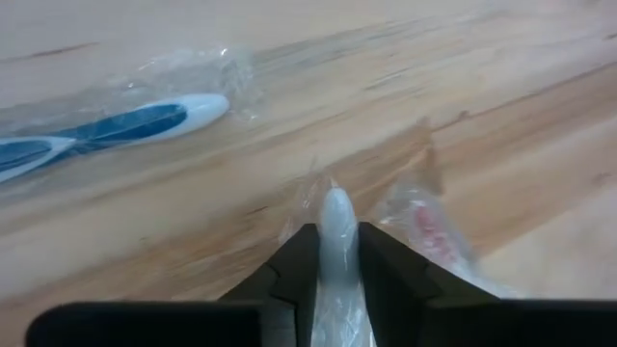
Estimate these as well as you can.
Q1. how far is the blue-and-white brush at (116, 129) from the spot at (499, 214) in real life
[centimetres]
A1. 19.2

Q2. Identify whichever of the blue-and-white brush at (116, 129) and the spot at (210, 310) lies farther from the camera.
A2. blue-and-white brush at (116, 129)

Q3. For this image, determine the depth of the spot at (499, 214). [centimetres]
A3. 17.7

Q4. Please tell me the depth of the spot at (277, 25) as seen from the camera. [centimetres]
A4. 12.8

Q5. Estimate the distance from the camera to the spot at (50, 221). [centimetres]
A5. 10.5

